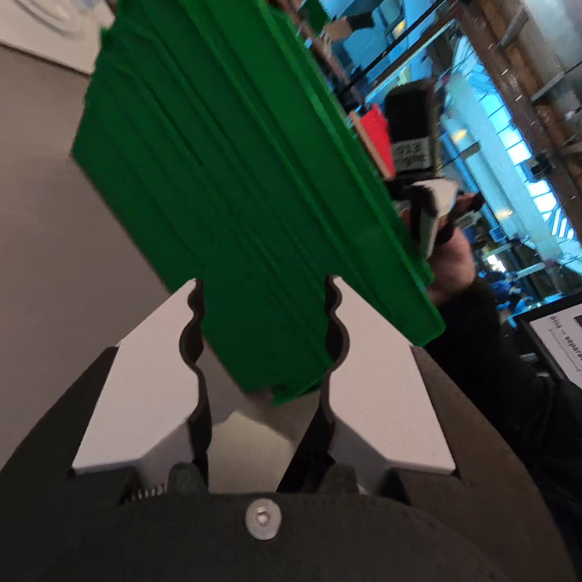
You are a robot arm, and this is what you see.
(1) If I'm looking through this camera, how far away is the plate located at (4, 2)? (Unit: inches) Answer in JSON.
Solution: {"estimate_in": 10.6}
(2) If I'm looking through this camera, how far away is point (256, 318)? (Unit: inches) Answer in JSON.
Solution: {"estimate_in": 9.3}
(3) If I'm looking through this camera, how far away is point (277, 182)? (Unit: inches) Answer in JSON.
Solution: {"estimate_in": 7.6}
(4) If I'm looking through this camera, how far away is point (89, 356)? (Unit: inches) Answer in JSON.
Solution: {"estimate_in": 7.4}
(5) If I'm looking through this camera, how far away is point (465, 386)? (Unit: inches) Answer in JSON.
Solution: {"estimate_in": 17.0}
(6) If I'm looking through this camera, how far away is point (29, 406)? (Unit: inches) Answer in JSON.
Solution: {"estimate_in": 5.9}
